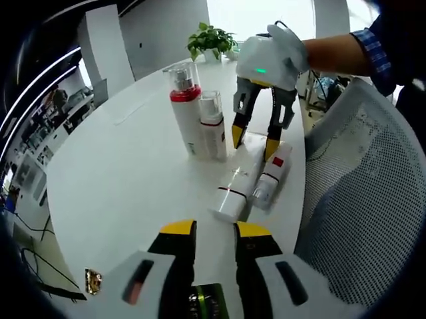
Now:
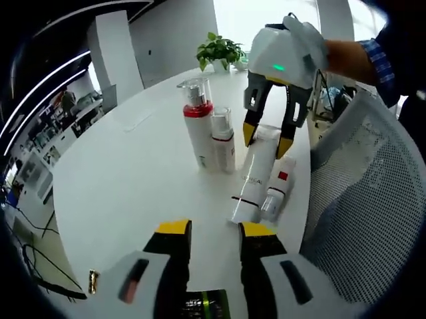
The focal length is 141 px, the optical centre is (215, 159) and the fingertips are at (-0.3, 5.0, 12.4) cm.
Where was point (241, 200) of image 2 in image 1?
[230, 190]
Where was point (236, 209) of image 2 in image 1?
[224, 201]
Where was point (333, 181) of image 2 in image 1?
[329, 168]
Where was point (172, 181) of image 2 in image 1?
[161, 171]
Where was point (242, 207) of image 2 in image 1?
[230, 198]
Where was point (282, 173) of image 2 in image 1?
[277, 159]
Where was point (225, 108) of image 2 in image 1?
[214, 92]
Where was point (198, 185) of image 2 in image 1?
[187, 173]
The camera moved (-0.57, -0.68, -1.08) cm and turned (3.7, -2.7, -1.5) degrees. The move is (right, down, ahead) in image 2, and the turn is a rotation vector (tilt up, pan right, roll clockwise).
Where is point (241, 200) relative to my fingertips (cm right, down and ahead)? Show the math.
Match in image 1: (230, 190)
Lens distortion: small
Without the rotation = (230, 190) rotated by (-3.7, 2.7, 1.5) degrees = (236, 200)
Disparity in x = 236 - 241 = -5 px, too small to triangulate
Estimated depth ~ 18.4 cm
Right of the camera ~ 3.6 cm
Down from the camera ~ 5.5 cm
Offset = (right, down, depth) - fingertips = (3.6, 5.5, 18.4) - (-0.3, 5.0, 12.4) = (3.9, 0.5, 6.0) cm
Is that point where the fingertips would close? no
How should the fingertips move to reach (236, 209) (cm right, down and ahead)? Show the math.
Match in image 1: (224, 201)
Lens distortion: small
Without the rotation = (224, 201) rotated by (-3.7, 2.7, 1.5) degrees = (230, 212)
Disparity in x = 230 - 236 = -6 px, too small to triangulate
Estimated depth ~ 17.9 cm
Right of the camera ~ 2.8 cm
Down from the camera ~ 6.7 cm
Offset = (right, down, depth) - fingertips = (2.8, 6.7, 17.9) - (-0.3, 5.0, 12.4) = (3.1, 1.7, 5.5) cm
Is that point where the fingertips would close? no
